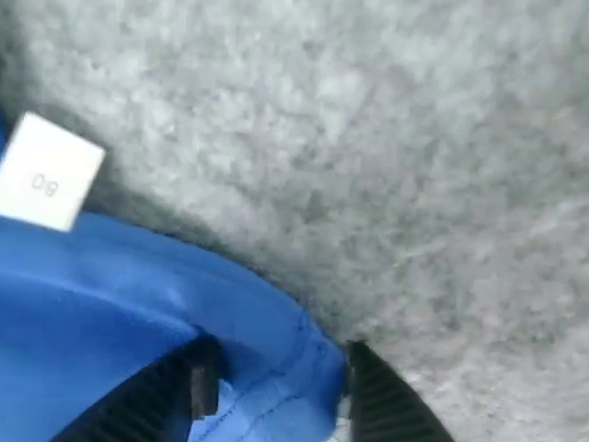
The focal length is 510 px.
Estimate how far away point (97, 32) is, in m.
0.078
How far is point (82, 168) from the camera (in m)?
0.091
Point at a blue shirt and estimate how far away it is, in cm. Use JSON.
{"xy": [16, 351], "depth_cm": 10.2}
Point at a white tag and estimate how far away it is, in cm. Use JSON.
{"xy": [43, 171], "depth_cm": 8.9}
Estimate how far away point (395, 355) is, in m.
0.119
